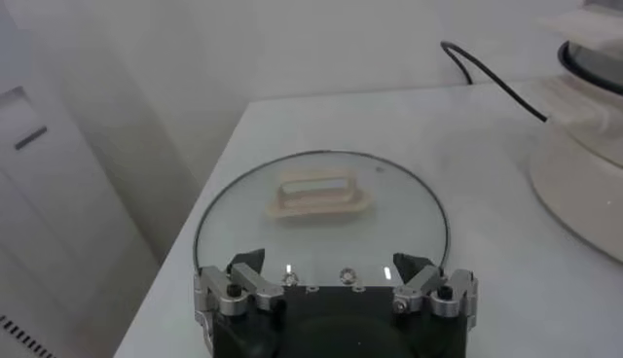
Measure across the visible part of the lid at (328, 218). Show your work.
True span ≈ 28.2 cm
Opposite edges: (203, 218), (445, 218)
Span in pixels = 445 − 203 = 242 px
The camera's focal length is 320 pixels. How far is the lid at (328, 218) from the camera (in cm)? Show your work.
Distance from the camera = focal length × true span / span in pixels = 320 × 28.2 / 242 = 37.3 cm
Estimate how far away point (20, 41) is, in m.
0.48
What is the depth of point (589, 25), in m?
0.24
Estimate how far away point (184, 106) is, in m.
0.68
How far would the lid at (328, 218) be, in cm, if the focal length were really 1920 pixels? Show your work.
Distance from the camera = focal length × true span / span in pixels = 1920 × 28.2 / 242 = 223.7 cm
